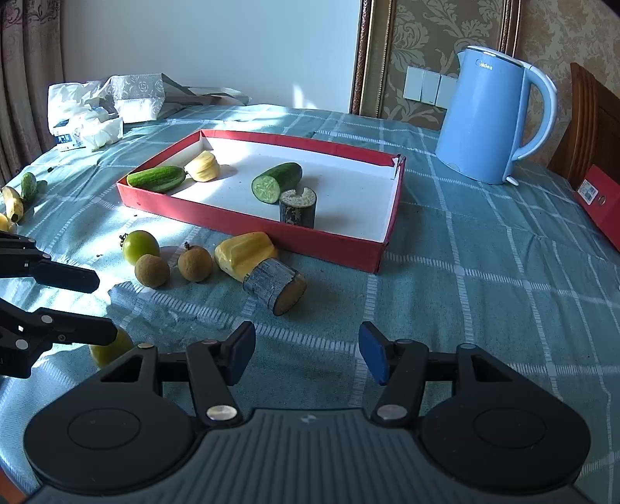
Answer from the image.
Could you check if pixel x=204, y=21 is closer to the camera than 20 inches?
Nope.

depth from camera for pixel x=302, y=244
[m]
0.250

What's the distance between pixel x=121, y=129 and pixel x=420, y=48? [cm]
71.5

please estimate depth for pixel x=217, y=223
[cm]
26.8

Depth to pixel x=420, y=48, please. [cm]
53.3

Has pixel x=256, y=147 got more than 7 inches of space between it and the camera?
Yep.

